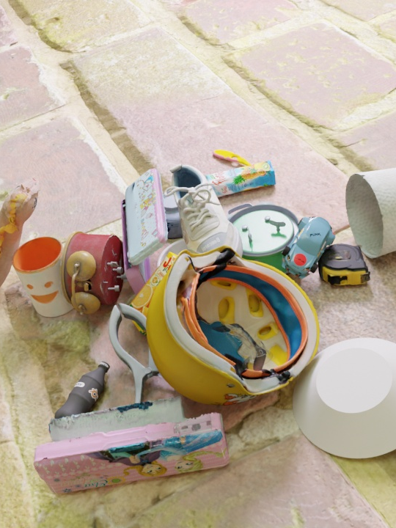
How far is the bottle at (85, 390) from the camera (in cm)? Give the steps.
Edge pixels: (104, 361), (66, 416)
True span parallel to the image plane ≈ 9.3 cm
Apparent span = sqrt((104 - 66)^2 + (416 - 361)^2) = 67 px
Focal length ≈ 670 px
Distance from the camera = focal length * true span / apparent span = 670 * 9.3 / 67 = 93.0 cm
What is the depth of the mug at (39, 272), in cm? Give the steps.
Edge pixels: (37, 237), (51, 317)
True span parallel to the image plane ≈ 13.0 cm
Apparent span = sqrt((51 - 37)^2 + (317 - 237)^2) = 81 px
Distance from the camera = focal length * true span / apparent span = 670 * 13.0 / 81 = 107.5 cm
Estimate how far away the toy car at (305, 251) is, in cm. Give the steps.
Edge pixels: (323, 218), (292, 276)
True span parallel to the image plane ≈ 9.9 cm
Apparent span = sqrt((323 - 292)^2 + (276 - 218)^2) = 66 px
Distance from the camera = focal length * true span / apparent span = 670 * 9.9 / 66 = 100.5 cm
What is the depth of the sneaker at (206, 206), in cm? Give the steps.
Edge pixels: (172, 169), (239, 256)
True span parallel to the image plane ≈ 17.2 cm
Apparent span = sqrt((239 - 172)^2 + (256 - 169)^2) = 110 px
Distance from the camera = focal length * true span / apparent span = 670 * 17.2 / 110 = 104.8 cm
